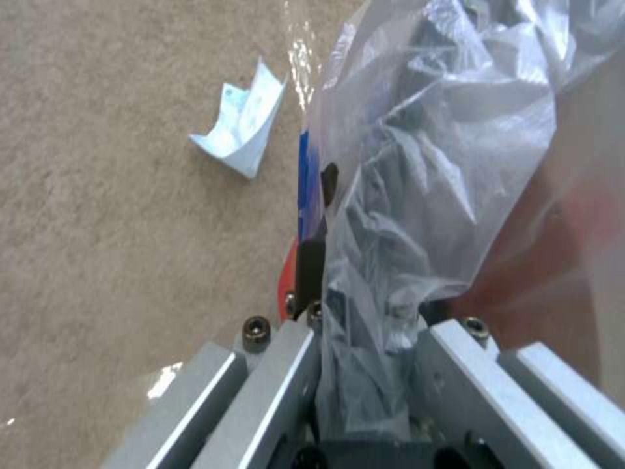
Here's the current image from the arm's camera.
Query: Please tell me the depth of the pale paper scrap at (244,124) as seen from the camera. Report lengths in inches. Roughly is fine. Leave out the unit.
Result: 14
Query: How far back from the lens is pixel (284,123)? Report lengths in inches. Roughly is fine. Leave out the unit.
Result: 16
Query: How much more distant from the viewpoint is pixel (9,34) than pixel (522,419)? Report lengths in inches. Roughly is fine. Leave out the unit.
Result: 12
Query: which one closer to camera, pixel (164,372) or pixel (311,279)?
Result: pixel (311,279)
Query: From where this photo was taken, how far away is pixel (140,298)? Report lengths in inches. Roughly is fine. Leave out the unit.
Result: 13
